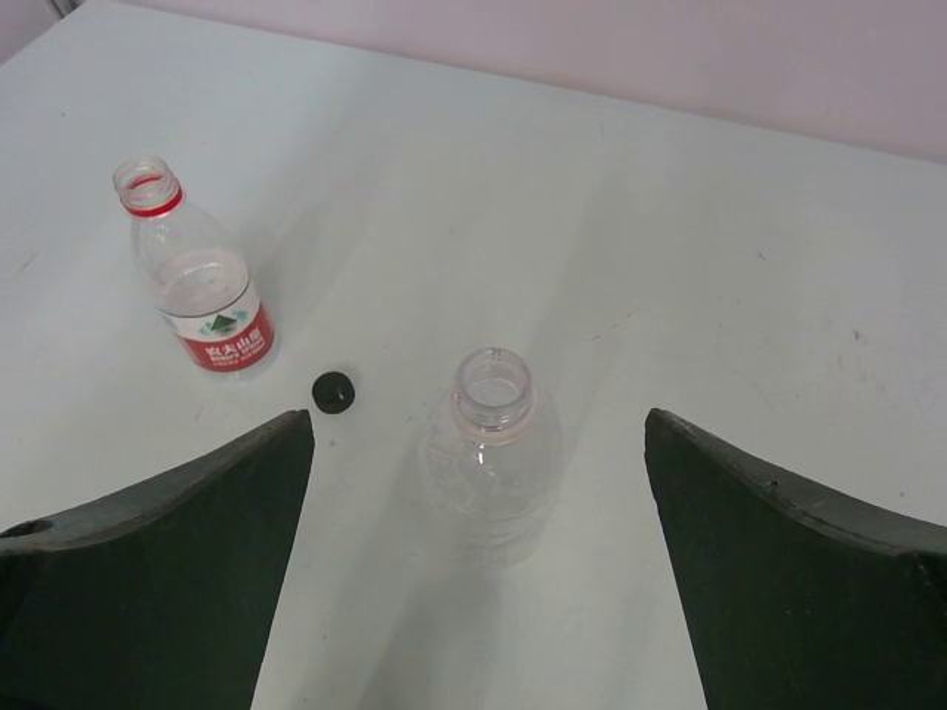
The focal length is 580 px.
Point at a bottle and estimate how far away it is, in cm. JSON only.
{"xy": [185, 255], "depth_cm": 33.9}
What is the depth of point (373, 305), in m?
0.472
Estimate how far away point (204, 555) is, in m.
0.093
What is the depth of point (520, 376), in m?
0.201
